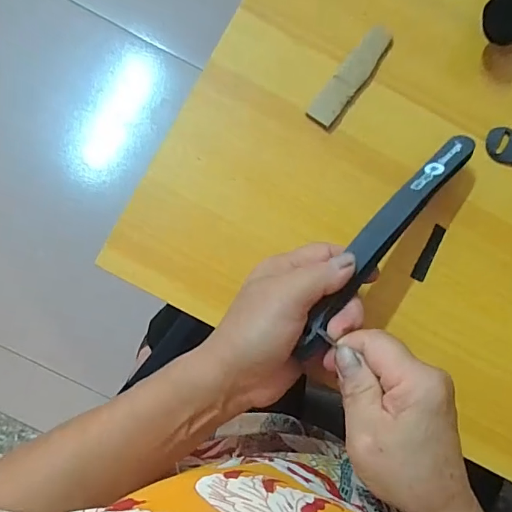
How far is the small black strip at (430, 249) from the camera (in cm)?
34.3
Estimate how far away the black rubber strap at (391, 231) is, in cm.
29.5
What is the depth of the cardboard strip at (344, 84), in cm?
34.0
